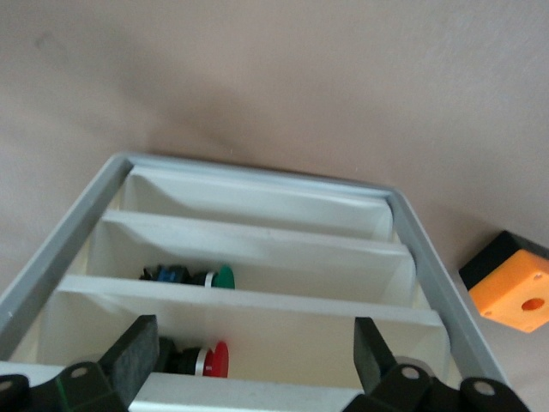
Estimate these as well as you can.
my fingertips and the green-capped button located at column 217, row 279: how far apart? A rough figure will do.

I estimate 127 mm.

